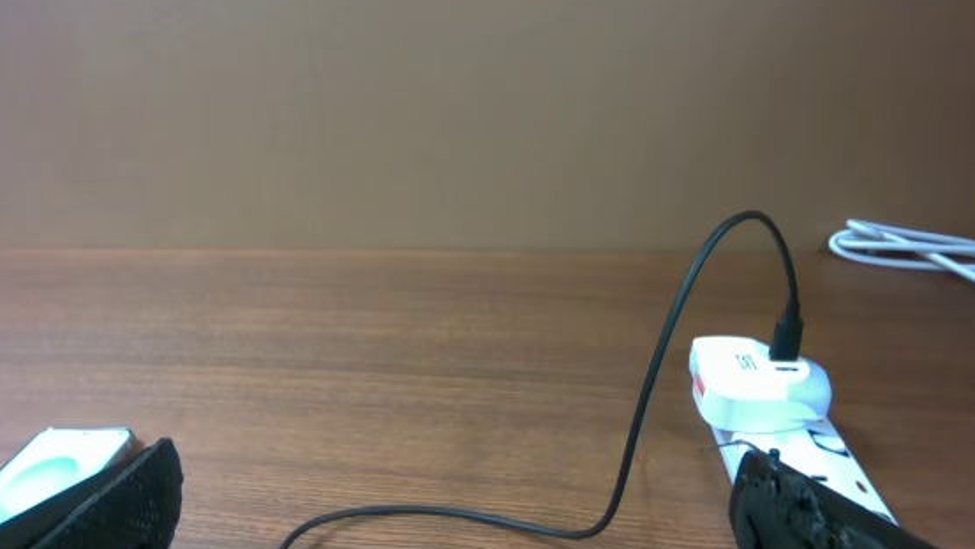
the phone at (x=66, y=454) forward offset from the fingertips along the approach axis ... 20.4 centimetres
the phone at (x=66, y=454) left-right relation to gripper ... left
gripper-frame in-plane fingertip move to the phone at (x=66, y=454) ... left: 25.0 centimetres; down: 18.6 centimetres
